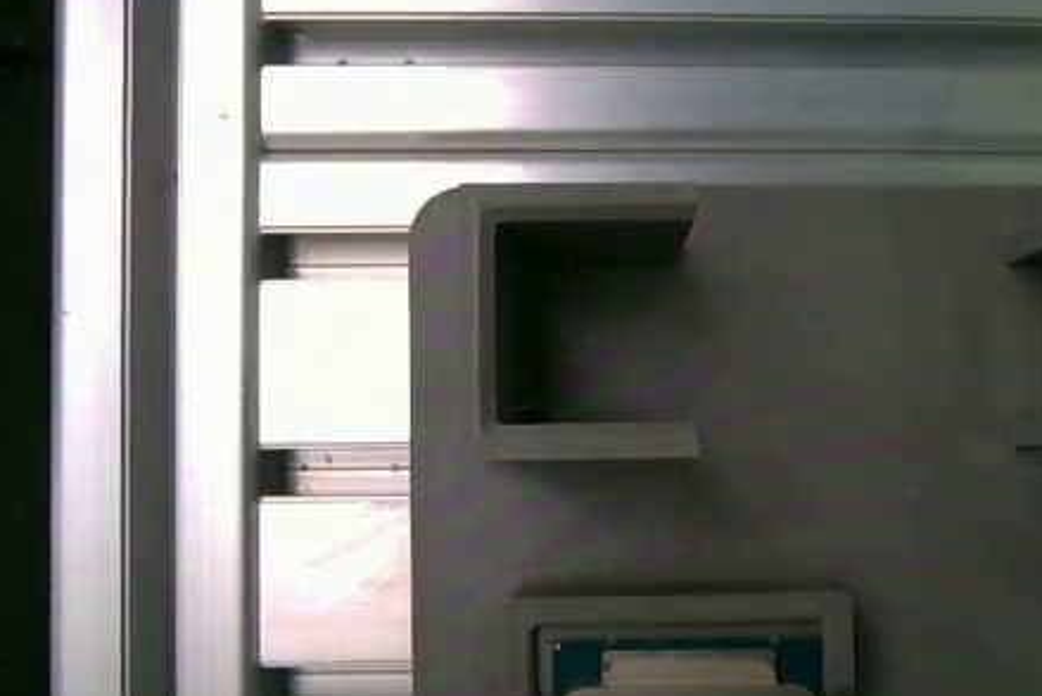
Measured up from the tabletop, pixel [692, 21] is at zero millimetres.
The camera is one hundred seventy-five millimetres above the tabletop.
